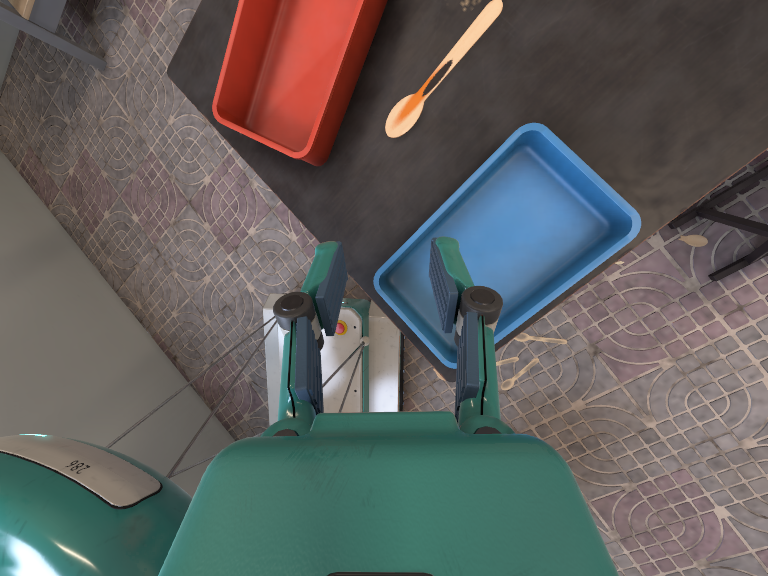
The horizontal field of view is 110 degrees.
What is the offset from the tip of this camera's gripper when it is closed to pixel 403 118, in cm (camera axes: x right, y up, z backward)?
(2.0, 18.3, -16.7)

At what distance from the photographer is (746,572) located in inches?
32.13

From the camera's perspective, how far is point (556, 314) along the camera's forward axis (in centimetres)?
85.7

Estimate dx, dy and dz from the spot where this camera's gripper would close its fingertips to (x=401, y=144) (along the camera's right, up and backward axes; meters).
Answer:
(0.018, 0.157, -0.173)

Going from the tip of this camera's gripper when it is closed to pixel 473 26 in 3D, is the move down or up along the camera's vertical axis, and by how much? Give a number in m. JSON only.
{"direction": "up", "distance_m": 0.257}

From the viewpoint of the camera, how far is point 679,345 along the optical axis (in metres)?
0.783

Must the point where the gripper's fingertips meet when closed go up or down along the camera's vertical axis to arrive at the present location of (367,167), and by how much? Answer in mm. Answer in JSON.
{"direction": "up", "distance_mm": 137}

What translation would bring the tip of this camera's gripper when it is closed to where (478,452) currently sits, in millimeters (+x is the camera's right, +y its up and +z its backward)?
(16, -38, 86)

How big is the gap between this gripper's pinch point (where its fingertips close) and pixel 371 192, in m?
0.219

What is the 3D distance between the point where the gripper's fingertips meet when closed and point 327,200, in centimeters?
24.2

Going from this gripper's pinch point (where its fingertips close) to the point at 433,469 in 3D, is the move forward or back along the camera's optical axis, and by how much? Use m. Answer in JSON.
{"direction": "back", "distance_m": 0.088}

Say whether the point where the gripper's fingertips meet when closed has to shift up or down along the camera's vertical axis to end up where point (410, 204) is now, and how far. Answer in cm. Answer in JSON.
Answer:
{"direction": "up", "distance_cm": 9.0}

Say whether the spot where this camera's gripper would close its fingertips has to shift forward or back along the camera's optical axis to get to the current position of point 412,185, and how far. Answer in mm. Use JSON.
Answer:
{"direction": "forward", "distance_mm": 176}

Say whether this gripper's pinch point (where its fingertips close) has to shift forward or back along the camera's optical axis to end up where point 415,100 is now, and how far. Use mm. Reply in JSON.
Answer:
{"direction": "forward", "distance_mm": 161}

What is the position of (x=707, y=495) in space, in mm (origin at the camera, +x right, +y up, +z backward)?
(976, -626, -816)

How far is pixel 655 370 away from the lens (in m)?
0.808

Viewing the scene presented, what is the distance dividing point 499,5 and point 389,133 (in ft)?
0.503

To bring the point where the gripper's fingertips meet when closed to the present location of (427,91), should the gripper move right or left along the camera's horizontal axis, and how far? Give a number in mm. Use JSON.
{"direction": "right", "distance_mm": 45}
